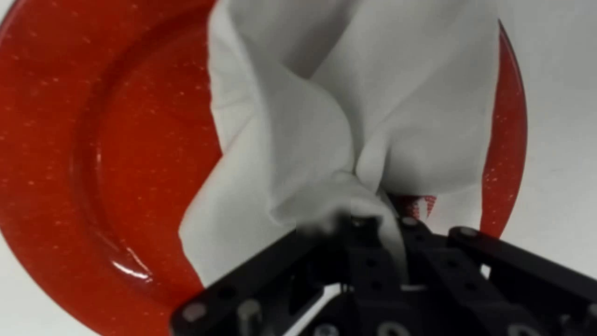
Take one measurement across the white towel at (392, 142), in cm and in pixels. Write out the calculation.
Actual size ≈ 13.3 cm
Edges: (220, 142), (488, 142)
Apparent size = 488 − 220 = 268 px
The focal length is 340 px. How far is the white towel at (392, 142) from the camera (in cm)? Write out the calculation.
Depth = focal length × actual size ÷ apparent size = 340 × 13.3 ÷ 268 = 16.9 cm
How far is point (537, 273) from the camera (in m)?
0.101
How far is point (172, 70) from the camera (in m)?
0.169
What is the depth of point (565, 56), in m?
0.171
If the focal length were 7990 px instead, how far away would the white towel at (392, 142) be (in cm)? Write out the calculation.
Depth = focal length × actual size ÷ apparent size = 7990 × 13.3 ÷ 268 = 396.5 cm
